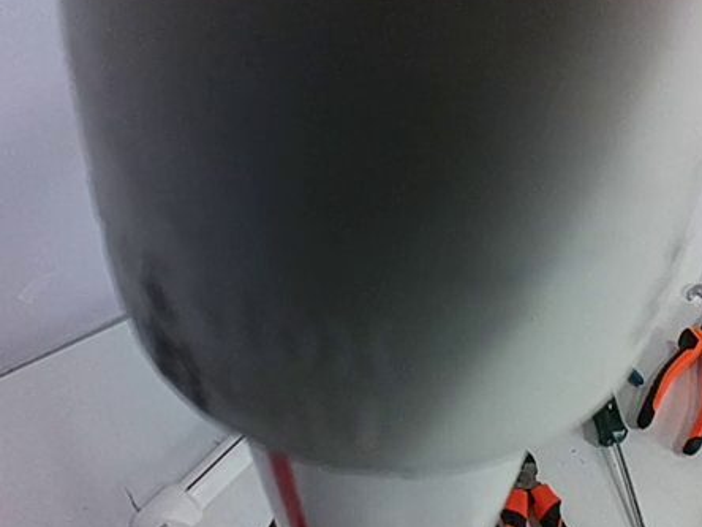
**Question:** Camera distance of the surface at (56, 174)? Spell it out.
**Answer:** Seventeen inches.

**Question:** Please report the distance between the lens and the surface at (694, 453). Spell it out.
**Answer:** Fourteen inches.

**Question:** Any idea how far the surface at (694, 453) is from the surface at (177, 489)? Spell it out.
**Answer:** Sixteen inches.

